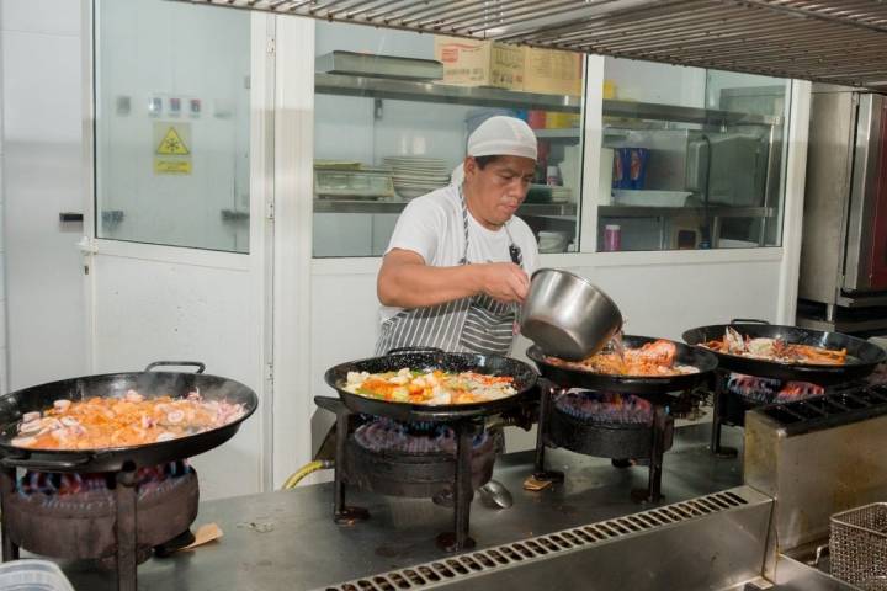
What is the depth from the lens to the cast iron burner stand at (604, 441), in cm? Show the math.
Opposite edges: (537, 421), (671, 445)
Real size across the line of sight ~ 29.3 cm
Size in pixels = sqrt((671 - 537)**2 + (445 - 421)**2) = 136 px
Focal length ~ 850 px
Distance from the camera = focal length * real size / size in pixels = 850 * 29.3 / 136 = 183.1 cm
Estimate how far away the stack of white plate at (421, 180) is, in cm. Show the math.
Opposite edges: (391, 178), (450, 178)
Real size across the line of sight ~ 25.3 cm
Size in pixels = 450 - 391 = 59 px
Distance from the camera = focal length * real size / size in pixels = 850 * 25.3 / 59 = 364.5 cm
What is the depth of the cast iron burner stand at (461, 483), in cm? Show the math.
Opposite edges: (314, 398), (474, 545)
Real size across the line of sight ~ 40.1 cm
Size in pixels = sqrt((474 - 314)**2 + (545 - 398)**2) = 217 px
Distance from the camera = focal length * real size / size in pixels = 850 * 40.1 / 217 = 157.1 cm
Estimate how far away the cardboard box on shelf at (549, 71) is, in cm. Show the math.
Opposite edges: (523, 71), (582, 71)
Real size across the line of sight ~ 26.2 cm
Size in pixels = 582 - 523 = 59 px
Distance from the camera = focal length * real size / size in pixels = 850 * 26.2 / 59 = 377.5 cm
